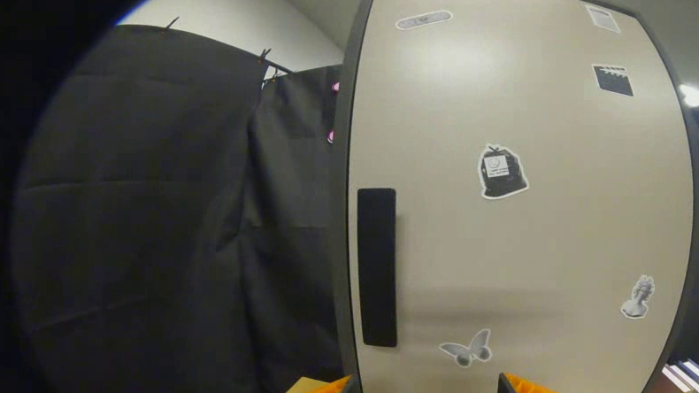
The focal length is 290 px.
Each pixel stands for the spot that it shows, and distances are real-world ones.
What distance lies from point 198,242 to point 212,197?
7.87 inches

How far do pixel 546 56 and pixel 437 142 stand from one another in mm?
157

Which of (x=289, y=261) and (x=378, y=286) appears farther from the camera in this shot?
(x=289, y=261)

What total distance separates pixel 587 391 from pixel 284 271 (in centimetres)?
100.6

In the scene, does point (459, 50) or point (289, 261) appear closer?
point (459, 50)

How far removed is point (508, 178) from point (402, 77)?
0.482ft

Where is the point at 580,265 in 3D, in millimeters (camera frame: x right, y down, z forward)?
(194, 59, 182)

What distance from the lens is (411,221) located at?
0.240 metres

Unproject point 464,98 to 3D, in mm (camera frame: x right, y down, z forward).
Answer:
(93, -105, 232)

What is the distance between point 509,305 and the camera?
0.665 ft

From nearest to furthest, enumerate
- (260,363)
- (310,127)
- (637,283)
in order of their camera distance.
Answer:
(637,283) < (260,363) < (310,127)

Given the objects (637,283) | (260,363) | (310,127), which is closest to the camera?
(637,283)

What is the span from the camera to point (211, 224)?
101.0cm

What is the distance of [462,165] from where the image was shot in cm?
22.9

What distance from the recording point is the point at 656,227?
15.2cm

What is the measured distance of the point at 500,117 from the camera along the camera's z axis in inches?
8.66

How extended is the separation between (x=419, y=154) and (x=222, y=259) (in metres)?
0.985

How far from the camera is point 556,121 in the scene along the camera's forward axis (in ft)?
0.658

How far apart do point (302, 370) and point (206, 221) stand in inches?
28.17

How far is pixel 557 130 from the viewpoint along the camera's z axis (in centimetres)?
20.0

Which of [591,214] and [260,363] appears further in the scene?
[260,363]

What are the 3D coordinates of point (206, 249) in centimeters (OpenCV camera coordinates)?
(-54.1, 18.0, 97.0)

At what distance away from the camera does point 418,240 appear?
9.32 inches
